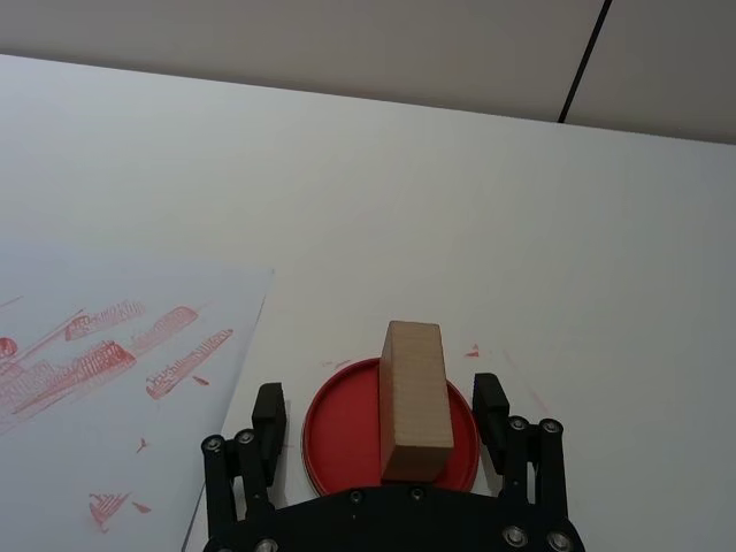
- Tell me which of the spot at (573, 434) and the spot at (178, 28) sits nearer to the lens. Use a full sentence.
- Of the spot at (573, 434) and the spot at (178, 28), the shallower in depth is the spot at (573, 434).
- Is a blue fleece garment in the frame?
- No
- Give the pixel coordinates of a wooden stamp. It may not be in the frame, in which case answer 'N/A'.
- (413, 397)
